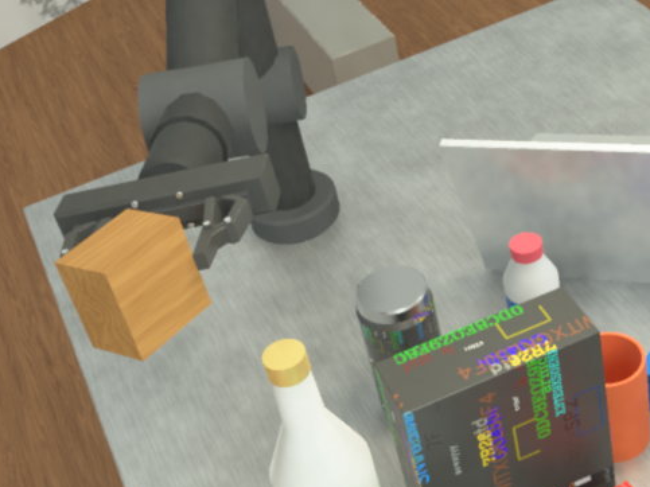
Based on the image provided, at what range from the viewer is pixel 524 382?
3.047 ft

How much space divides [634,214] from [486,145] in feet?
0.525

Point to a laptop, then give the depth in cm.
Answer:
[638, 206], 115.5 cm

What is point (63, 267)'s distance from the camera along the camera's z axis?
2.675 feet

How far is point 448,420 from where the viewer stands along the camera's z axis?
3.031 feet

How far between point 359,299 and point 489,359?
220 mm

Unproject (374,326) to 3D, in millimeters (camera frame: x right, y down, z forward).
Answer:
(44, 74, 1120)

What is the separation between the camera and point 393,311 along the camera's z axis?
3.621ft

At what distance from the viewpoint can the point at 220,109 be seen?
1.016 m

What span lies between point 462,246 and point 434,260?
36mm

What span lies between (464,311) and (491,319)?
33.6cm

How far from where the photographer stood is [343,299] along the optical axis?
1.352 meters

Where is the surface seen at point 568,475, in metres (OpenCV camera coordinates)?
(0.197, 0.188, 1.007)

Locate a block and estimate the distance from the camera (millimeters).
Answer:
(133, 283), 806 millimeters

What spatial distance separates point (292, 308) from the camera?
1.358 metres

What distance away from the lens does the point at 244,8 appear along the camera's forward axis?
1286 mm
